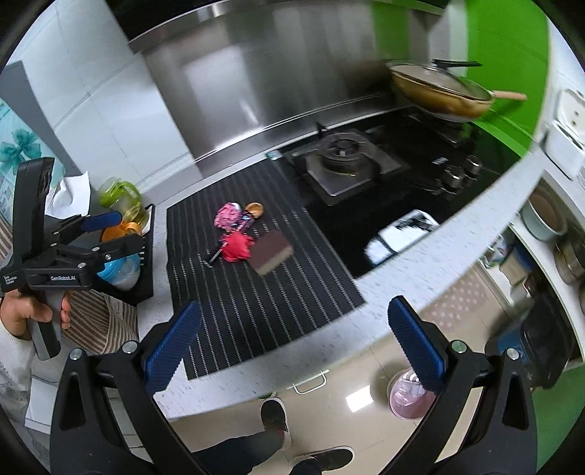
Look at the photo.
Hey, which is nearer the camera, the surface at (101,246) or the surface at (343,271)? The surface at (101,246).
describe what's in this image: A wide-angle view of a kitchen counter with a black gas stove, a dark striped mat holding a few small items, a lidded wok to the right, and black gripper parts at the edges.
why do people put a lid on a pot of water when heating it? The lid traps heat so the water boils faster.
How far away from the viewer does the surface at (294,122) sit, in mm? Around 569 millimeters.
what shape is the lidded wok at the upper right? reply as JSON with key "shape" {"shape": "round"}
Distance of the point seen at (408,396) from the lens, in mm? Around 657 millimeters.
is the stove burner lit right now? No, no flame showing.
